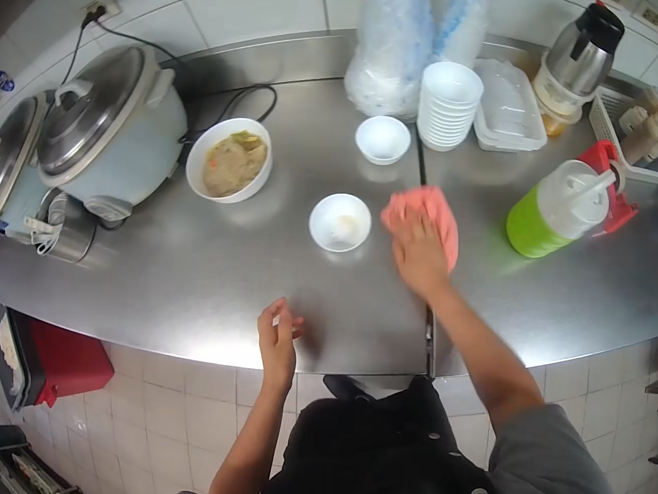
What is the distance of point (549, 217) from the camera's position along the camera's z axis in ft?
1.289

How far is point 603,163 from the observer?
1.578 feet

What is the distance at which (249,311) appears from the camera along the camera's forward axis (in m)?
0.584

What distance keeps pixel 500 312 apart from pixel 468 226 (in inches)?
7.59

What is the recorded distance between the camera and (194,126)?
2.220ft

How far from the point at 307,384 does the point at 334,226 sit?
3.518ft

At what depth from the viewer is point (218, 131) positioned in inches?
24.49

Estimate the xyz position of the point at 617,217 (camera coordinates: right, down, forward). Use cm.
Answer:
(66.8, -6.8, 49.5)

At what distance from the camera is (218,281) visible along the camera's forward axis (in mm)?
615

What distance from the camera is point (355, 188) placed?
657mm

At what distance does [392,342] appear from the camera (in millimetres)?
539

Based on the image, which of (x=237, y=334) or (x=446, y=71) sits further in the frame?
(x=237, y=334)

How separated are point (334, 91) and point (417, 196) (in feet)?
1.175

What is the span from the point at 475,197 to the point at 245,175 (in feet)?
1.600

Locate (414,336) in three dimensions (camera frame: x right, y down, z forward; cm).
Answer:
(15.2, 16.2, 53.3)

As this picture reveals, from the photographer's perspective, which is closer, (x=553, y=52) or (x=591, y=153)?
(x=553, y=52)

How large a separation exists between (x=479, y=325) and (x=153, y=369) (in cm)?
172.3

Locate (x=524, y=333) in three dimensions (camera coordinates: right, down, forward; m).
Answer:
(0.376, 0.172, 0.506)

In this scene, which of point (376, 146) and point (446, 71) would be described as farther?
point (376, 146)

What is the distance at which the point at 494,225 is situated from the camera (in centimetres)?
59.2

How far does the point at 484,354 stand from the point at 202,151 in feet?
2.134
